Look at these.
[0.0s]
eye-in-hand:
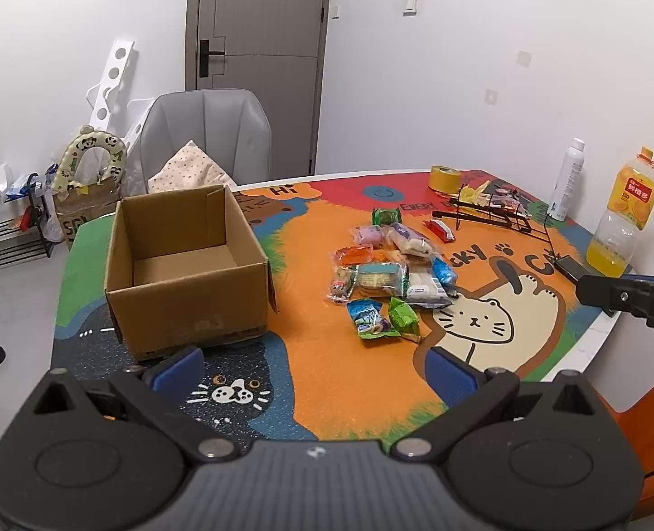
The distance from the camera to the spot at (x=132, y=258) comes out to 42.1 centimeters.
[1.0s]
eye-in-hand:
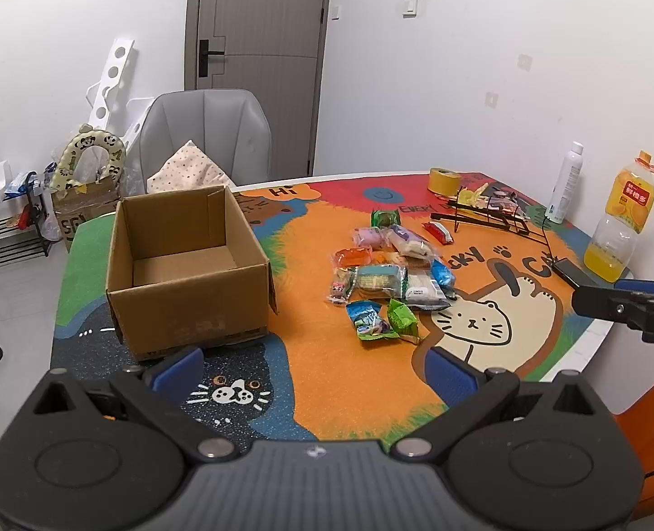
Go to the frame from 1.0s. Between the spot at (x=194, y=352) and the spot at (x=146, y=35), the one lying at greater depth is the spot at (x=146, y=35).
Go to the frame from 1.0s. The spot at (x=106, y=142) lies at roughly 131.1 centimeters from the camera.
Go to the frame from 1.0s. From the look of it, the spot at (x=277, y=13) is 163.0 centimeters from the camera.
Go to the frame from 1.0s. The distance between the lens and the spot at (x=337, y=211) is 64.6 centimeters.
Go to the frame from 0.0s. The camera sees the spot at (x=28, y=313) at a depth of 118.4 centimeters.
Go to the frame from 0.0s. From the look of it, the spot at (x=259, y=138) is 109.9 centimeters from the camera.
